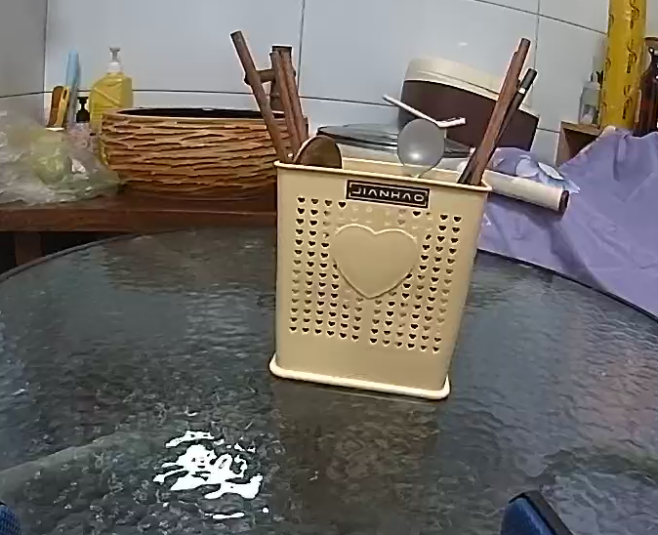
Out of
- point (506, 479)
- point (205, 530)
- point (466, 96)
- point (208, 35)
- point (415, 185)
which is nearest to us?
point (205, 530)

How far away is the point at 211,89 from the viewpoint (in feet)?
4.35

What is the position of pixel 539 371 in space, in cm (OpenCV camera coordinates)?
(18.4, 8.6, 49.2)

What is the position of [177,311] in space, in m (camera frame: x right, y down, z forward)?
(-0.140, 0.040, 0.540)

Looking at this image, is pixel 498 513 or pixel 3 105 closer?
pixel 498 513

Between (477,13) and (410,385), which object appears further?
(477,13)

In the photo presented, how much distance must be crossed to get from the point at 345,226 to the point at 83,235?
0.70 m

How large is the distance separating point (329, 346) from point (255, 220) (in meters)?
0.55

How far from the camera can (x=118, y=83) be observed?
1225mm

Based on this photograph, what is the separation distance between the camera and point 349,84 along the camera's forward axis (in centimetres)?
137.6

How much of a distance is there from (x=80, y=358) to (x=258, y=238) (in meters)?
0.40

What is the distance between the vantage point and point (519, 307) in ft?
2.11

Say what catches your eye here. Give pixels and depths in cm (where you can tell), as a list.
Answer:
- cream perforated utensil holder (378,282): 40.5 cm
- wicker basket (187,150): 94.2 cm
- metal spoon (424,141): 43.8 cm
- wooden spoon (319,152): 42.6 cm
- round glass table (90,414)

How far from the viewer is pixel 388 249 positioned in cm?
39.6

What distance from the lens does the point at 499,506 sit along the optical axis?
1.030ft

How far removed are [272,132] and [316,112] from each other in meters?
0.97

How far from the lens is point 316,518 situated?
293mm

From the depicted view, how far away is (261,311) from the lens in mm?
560
